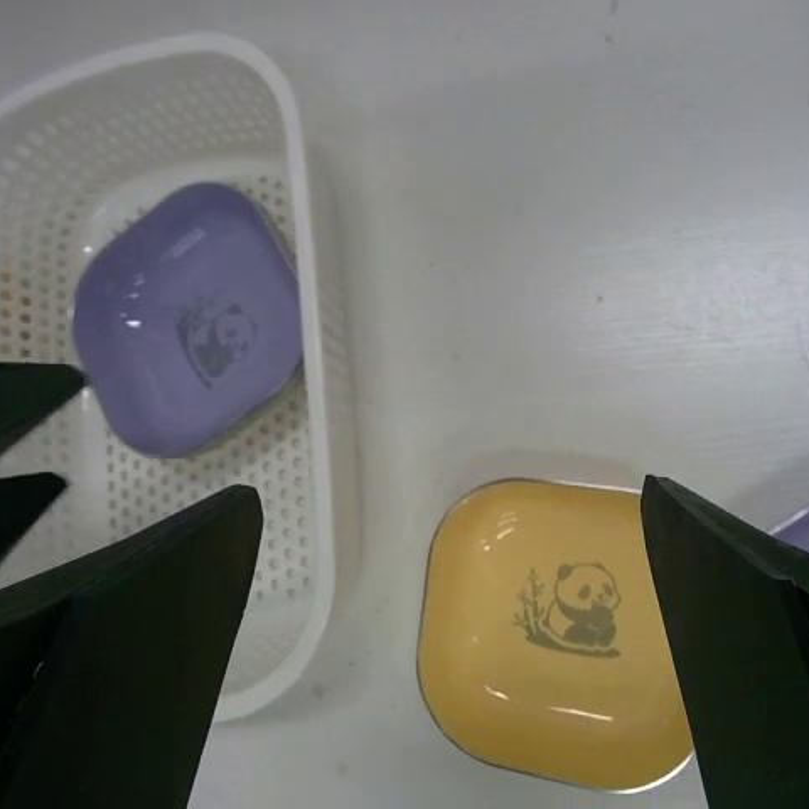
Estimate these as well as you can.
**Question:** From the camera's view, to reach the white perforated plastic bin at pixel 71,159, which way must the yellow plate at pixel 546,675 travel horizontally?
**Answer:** left

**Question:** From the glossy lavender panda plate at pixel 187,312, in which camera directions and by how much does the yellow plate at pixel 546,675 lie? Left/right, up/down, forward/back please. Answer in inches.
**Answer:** right 8.5 in; down 7.9 in; back 2.3 in

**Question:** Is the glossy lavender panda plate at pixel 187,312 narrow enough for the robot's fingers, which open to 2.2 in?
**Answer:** no

